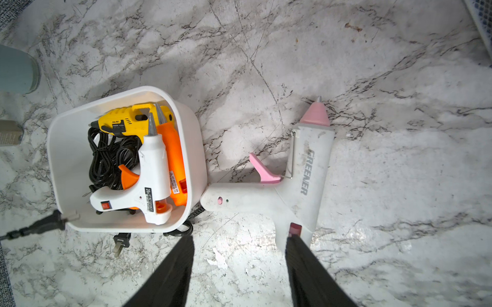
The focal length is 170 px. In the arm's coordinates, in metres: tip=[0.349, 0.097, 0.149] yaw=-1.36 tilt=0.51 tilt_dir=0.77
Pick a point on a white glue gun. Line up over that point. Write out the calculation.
White glue gun: pixel (284, 197)
Going straight down, the gripper lands at: (268, 193)
Offset right in the image ~ 0.018 m
Offset up in the image ~ -0.001 m
Image right, in the arm's axes = (cos(yaw), sin(yaw)) = (cos(-1.36), sin(-1.36)) = (0.209, -0.978)
Image up, in the arm's axes = (-sin(yaw), cos(yaw)) = (0.978, 0.209)
Move = offset right * image right + offset up * image up = 0.018 * (0.209, -0.978) + (-0.001) * (0.978, 0.209) = (0.003, -0.018) m
Goal = tip + move = (0.349, 0.097) + (0.003, -0.018) = (0.352, 0.079) m
Length of the move = sqrt(0.003**2 + (-0.018)**2) = 0.018 m
Lined up before moving (within 0.02 m)? 0.018 < 0.02, so yes
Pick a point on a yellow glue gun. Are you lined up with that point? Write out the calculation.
Yellow glue gun: pixel (123, 122)
Going straight down, the gripper lands at: (268, 193)
Offset right in the image ~ -0.194 m
Offset up in the image ~ 0.079 m
Image right, in the arm's axes = (cos(yaw), sin(yaw)) = (cos(-1.36), sin(-1.36)) = (0.209, -0.978)
Image up, in the arm's axes = (-sin(yaw), cos(yaw)) = (0.978, 0.209)
Move = offset right * image right + offset up * image up = -0.194 * (0.209, -0.978) + 0.079 * (0.978, 0.209) = (0.037, 0.206) m
Goal = tip + move = (0.349, 0.097) + (0.037, 0.206) = (0.386, 0.303) m
Length of the move = sqrt(0.037**2 + 0.206**2) = 0.209 m
Lined up (within 0.02 m)? 0.209 >= 0.02, so no
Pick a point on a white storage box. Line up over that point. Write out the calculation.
White storage box: pixel (67, 144)
Going straight down, the gripper lands at: (268, 193)
Offset right in the image ~ -0.323 m
Offset up in the image ~ 0.050 m
Image right, in the arm's axes = (cos(yaw), sin(yaw)) = (cos(-1.36), sin(-1.36)) = (0.209, -0.978)
Image up, in the arm's axes = (-sin(yaw), cos(yaw)) = (0.978, 0.209)
Move = offset right * image right + offset up * image up = -0.323 * (0.209, -0.978) + 0.050 * (0.978, 0.209) = (-0.019, 0.326) m
Goal = tip + move = (0.349, 0.097) + (-0.019, 0.326) = (0.330, 0.423) m
Length of the move = sqrt((-0.019)**2 + 0.326**2) = 0.327 m
Lined up before moving (within 0.02 m)? 0.327 >= 0.02, so no
